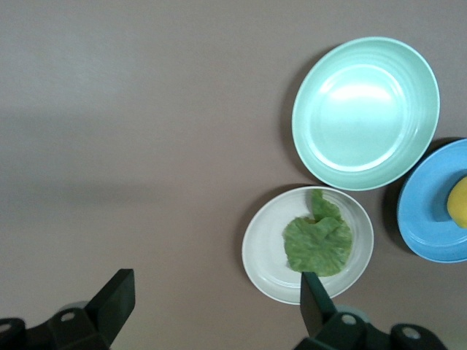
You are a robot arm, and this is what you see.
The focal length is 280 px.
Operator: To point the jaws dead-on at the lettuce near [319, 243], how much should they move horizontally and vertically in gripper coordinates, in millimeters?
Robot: Right 137 millimeters / down 61 millimeters
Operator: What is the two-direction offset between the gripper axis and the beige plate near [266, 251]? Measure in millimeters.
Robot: Right 58 millimeters / down 76 millimeters
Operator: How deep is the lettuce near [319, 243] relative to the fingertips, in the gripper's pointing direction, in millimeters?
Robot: ~262 millimeters
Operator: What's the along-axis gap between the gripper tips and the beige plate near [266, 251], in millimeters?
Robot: ~270 millimeters
